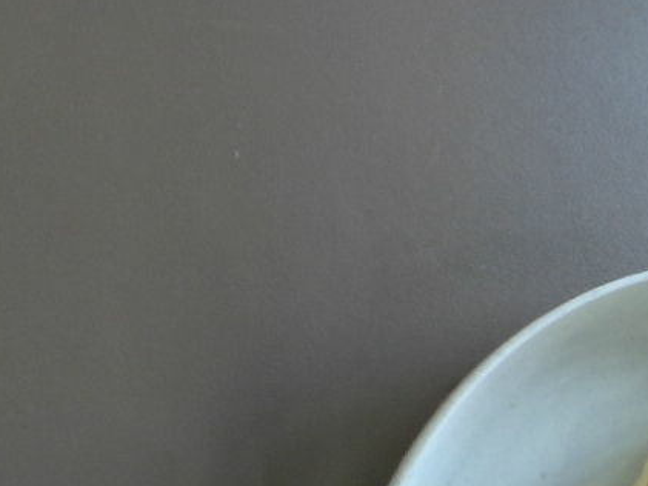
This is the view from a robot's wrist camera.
Along the camera's viewing axis, the point at <143, 117> is 16.7 cm out.
The actual distance between the point at <297, 472> and the point at <103, 139> is close to 9.0 cm.
The estimated depth of the point at <297, 472> from the camera is 17.1 cm.
Taking depth into account, the point at <247, 472> and the point at <280, 166> are 7.2 cm apart.
The camera is separated from the point at <247, 472> by 16.8 cm.
